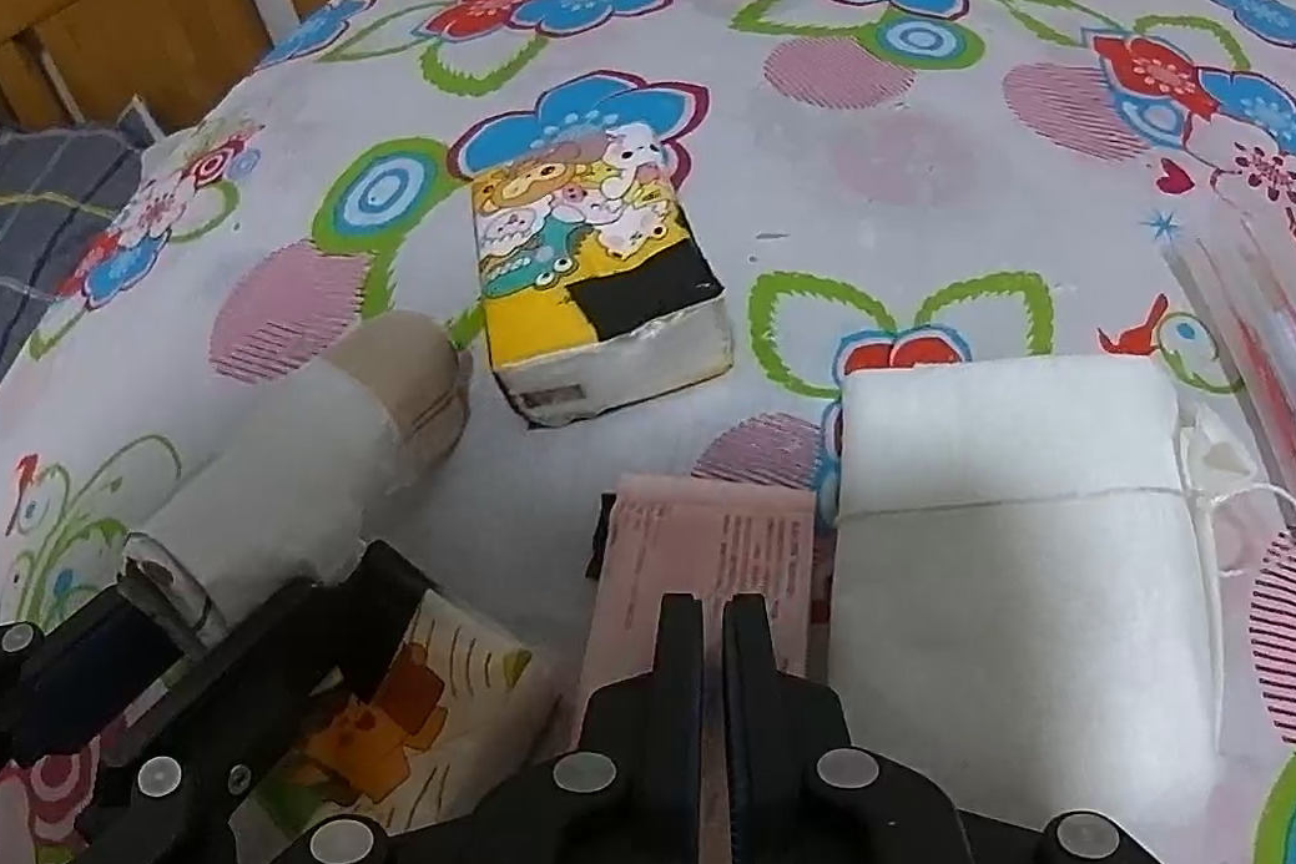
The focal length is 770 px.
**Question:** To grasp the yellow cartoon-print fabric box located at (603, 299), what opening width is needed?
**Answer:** Roughly 4.9 centimetres.

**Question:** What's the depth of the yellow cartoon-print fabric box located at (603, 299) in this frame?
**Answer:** Roughly 16.0 centimetres.

